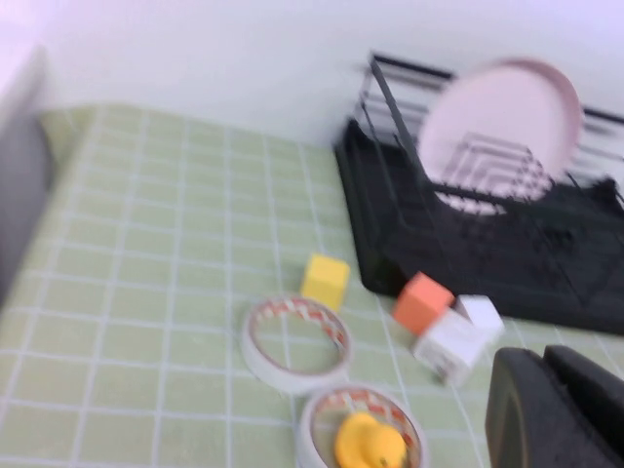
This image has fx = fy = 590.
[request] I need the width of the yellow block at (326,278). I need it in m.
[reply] Roughly 0.036 m.
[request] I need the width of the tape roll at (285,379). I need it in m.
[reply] Roughly 0.090 m.
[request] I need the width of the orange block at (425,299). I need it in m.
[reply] Roughly 0.038 m.
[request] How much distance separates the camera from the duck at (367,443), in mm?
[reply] Roughly 393 mm.
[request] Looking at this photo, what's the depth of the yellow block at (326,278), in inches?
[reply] Roughly 19.8 in.
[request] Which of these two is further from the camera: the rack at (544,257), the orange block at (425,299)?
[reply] The rack.
